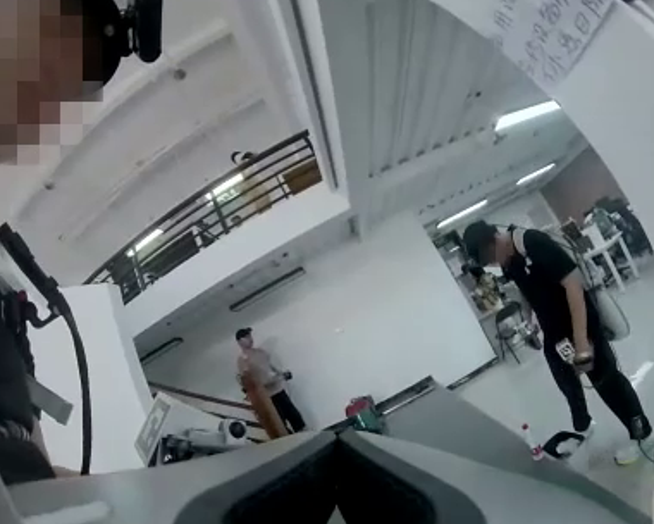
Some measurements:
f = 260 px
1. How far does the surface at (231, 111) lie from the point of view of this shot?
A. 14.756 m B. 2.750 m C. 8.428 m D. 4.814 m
D
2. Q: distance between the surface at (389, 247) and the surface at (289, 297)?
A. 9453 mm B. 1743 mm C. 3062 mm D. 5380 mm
B
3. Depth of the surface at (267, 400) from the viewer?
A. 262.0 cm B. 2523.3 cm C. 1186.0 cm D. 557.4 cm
A
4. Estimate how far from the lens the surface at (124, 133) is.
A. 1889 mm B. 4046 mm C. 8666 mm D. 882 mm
B
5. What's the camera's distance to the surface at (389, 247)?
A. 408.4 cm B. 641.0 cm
A
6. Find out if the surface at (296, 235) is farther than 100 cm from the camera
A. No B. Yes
B
